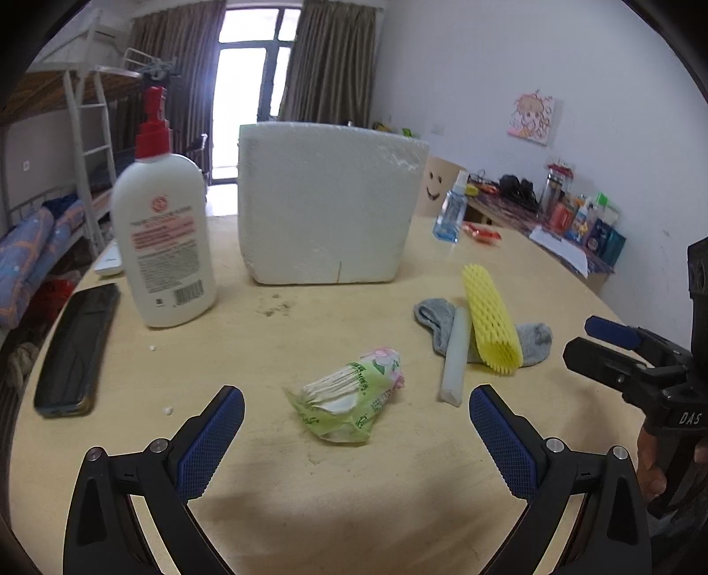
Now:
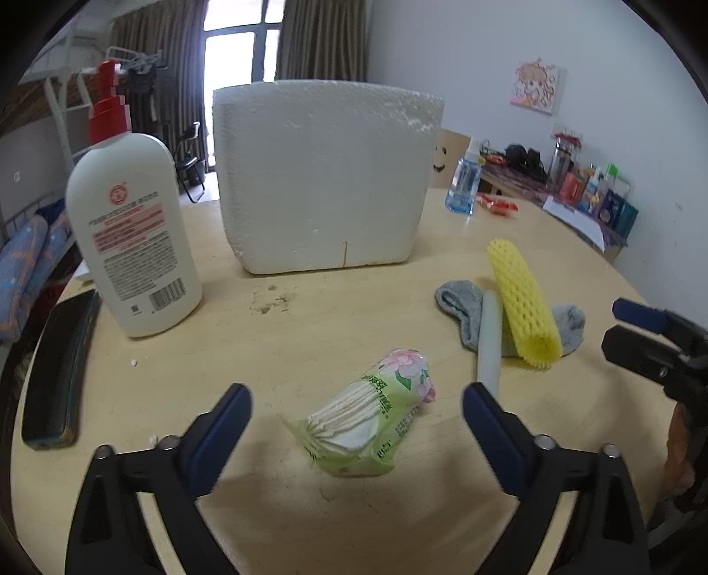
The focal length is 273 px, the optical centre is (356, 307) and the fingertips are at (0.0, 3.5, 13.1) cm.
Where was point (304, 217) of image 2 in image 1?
[307, 239]
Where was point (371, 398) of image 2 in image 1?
[353, 378]
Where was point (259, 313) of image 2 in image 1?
[264, 315]
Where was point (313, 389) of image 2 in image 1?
[307, 376]
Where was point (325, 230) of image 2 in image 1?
[324, 250]
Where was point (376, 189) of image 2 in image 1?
[368, 219]
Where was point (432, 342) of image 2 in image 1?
[408, 347]
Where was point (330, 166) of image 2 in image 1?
[331, 197]
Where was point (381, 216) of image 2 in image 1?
[371, 241]
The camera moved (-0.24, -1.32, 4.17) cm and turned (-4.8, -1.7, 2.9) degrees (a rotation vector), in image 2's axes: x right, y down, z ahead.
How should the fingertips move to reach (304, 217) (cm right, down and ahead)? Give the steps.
Match in image 1: (307, 239)
Lens distortion: small
With the camera's turn undone = (307, 239) rotated by (4.8, 1.7, -2.9) degrees = (310, 217)
Disparity in x = 310 - 304 = 6 px, too small to triangulate
Depth by eye ≈ 20.2 cm
Right of the camera ≈ -4.1 cm
Down from the camera ≈ -7.0 cm
Offset = (right, down, depth) - fingertips = (-4.1, -7.0, 20.2) - (0.0, 3.5, 13.1) = (-4.1, -10.5, 7.1) cm
Would the fingertips close on that exact spot? no
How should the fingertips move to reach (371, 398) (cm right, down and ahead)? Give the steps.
Match in image 1: (353, 378)
Lens distortion: small
With the camera's turn undone = (353, 378) rotated by (4.8, 1.7, -2.9) degrees = (364, 354)
Disparity in y = 354 - 398 = -44 px
Pixels from centre = 354 - 307 = 47 px
Depth = (focal length * move down - pixels from centre * move ahead) / disparity = (273 * (-1.32) - 47 * 4.17) / (-44) = (-360.36 - 195.99) / (-44) = -556.35 / (-44) = 12.6 cm
Right of the camera ≈ 0.7 cm
Down from the camera ≈ 4.4 cm
Offset = (right, down, depth) - fingertips = (0.7, 4.4, 12.6) - (0.0, 3.5, 13.1) = (0.7, 0.9, -0.5) cm
Would the fingertips close on that exact spot? yes
